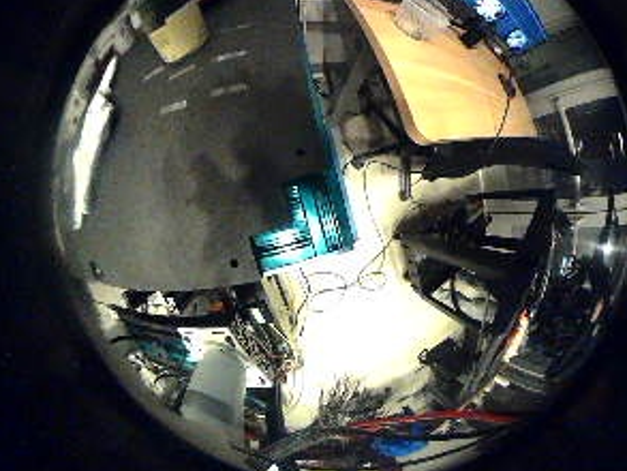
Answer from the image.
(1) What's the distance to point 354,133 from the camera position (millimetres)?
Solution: about 856 mm
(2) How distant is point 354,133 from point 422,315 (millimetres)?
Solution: about 1599 mm
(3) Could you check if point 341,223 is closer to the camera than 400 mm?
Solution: yes
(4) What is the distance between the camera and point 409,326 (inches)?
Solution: about 47.0 in
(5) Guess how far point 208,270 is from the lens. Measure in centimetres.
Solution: about 15.9 cm
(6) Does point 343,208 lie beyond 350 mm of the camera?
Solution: no
